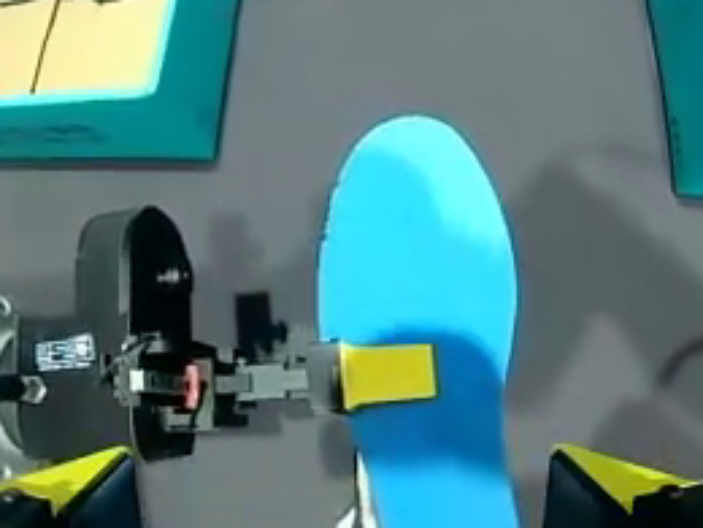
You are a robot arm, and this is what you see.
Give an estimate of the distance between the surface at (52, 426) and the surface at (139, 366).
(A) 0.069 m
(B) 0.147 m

(A)

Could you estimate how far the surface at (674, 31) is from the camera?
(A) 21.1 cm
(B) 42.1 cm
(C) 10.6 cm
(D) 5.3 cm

(B)

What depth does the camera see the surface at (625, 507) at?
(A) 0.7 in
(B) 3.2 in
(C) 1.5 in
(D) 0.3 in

(B)

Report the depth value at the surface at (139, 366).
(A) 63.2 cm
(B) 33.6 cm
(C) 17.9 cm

(C)

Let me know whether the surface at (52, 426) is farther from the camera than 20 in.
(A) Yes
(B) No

(B)

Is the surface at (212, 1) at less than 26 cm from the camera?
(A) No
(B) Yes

(A)

